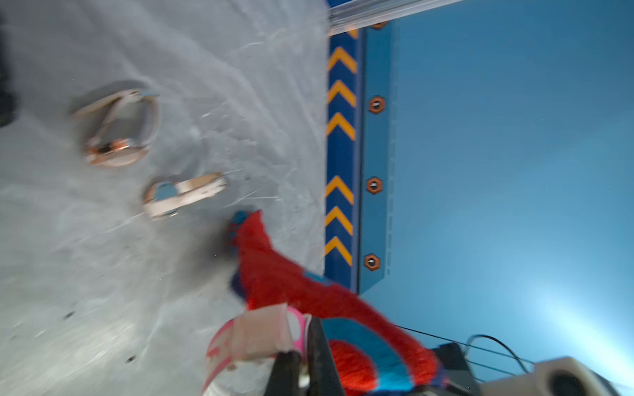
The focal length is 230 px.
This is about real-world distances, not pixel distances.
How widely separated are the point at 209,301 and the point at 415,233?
1.647ft

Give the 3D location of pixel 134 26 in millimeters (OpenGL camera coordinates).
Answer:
(-151, 133, -186)

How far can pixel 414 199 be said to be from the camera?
23.61 inches

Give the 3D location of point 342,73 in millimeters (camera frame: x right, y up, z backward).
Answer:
(69, 322, -654)

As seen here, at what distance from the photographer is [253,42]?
32.3 centimetres

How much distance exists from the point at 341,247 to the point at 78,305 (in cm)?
58.3

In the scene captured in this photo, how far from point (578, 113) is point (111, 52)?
72.3 cm

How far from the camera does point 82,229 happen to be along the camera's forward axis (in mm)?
161

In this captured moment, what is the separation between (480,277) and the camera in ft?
1.815

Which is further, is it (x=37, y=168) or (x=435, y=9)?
(x=435, y=9)

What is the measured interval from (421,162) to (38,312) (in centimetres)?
64.2

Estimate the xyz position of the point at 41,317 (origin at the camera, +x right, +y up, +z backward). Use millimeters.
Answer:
(-181, -74, -144)

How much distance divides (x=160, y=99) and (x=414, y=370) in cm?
29.0

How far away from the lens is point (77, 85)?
0.508 feet

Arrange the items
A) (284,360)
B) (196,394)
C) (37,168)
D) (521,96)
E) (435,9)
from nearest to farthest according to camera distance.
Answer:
(284,360) → (37,168) → (196,394) → (521,96) → (435,9)

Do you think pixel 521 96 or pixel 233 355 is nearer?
pixel 233 355

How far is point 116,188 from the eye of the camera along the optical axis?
0.587 ft

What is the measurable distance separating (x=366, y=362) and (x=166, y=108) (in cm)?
25.9

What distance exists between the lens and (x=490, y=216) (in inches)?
21.20

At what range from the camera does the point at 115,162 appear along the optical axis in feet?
0.561

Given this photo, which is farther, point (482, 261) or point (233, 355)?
point (482, 261)

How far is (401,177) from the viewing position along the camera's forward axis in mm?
610

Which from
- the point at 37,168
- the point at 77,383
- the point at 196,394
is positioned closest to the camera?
the point at 37,168
